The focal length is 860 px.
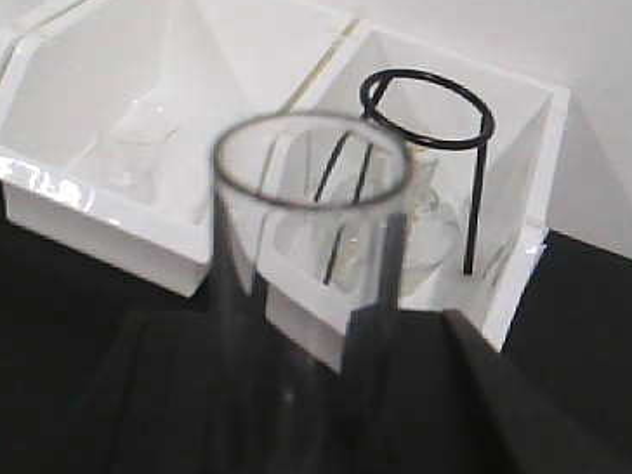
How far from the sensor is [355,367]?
0.336ft

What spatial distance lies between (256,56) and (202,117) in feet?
0.214

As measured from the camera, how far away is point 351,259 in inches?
4.03

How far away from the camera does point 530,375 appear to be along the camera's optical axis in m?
0.541

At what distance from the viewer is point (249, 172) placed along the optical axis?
10.5 cm

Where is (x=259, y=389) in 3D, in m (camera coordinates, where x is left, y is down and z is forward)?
(0.006, 0.017, 0.099)

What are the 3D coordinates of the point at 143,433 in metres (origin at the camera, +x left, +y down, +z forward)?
(0.018, 0.021, 0.093)

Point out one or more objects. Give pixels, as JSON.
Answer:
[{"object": "clear test tube", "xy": [308, 261]}]

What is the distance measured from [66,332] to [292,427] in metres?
0.407

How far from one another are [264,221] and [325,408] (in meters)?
0.023

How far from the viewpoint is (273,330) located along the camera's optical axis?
101 millimetres

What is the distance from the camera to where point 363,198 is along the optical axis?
0.102 meters

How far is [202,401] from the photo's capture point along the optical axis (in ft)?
0.326

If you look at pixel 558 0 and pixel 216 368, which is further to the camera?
pixel 558 0

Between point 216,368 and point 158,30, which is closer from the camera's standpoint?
point 216,368

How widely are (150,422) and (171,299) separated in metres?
0.428

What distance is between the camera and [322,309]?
6.74 inches

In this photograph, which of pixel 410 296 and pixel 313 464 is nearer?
pixel 313 464
